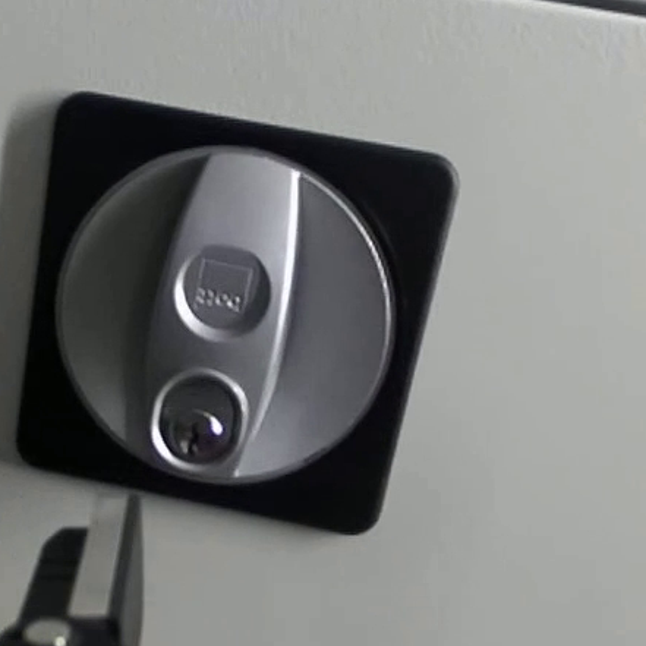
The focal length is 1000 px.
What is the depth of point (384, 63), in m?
0.23
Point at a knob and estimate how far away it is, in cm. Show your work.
Location: (227, 306)
Edge pixels: (105, 196), (344, 434)
Size in the image = sqrt((344 - 105)**2 + (434 - 196)**2) = 337 px
Actual size ~ 7.9 cm
Distance from the camera = focal length * actual size / size in the image = 1000 * 7.9 / 337 = 23.4 cm
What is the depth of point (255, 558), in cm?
25.4
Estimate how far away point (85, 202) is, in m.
0.24
